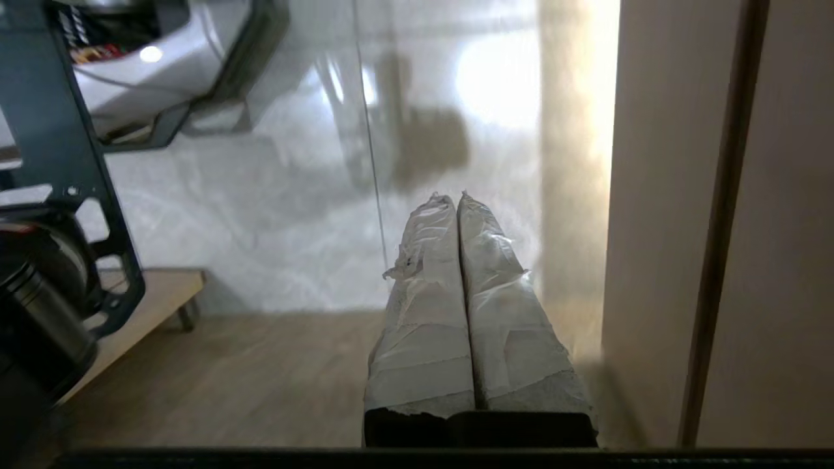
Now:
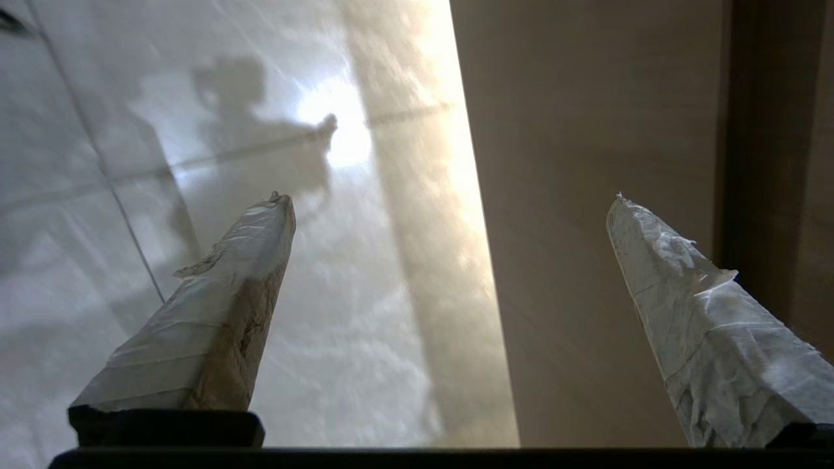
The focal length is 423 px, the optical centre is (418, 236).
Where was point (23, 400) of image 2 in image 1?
[278, 179]
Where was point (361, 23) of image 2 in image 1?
out of view
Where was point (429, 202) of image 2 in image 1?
[575, 93]
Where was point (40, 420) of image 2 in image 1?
[283, 195]
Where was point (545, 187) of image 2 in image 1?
[660, 23]
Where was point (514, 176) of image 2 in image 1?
[643, 26]
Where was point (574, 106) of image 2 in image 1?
out of view
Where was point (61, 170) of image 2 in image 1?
[332, 26]
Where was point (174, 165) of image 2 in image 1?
[398, 32]
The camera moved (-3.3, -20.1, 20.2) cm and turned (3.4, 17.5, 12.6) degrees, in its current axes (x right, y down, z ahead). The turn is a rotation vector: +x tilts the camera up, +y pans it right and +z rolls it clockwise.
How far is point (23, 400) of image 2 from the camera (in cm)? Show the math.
In image 1: (278, 179)
Lens distortion: small
With the camera's turn undone = (278, 179) rotated by (-3.4, -17.5, -12.6) degrees = (106, 250)
Shift in y = 250 − 400 = -150 px
Pixels from centre = 250 − 236 = 14 px
Depth = (focal length × move down − pixels from centre × move ahead) ÷ shift = (423 × (-20.1) − 14 × 20.2) ÷ (-150) = (-8502.3 − 282.8) ÷ (-150) = -8785.1 ÷ (-150) = 58.6 cm
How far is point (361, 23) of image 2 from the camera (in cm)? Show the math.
In image 1: out of view, so can't triangulate
Depth by eye ≈ 55.7 cm
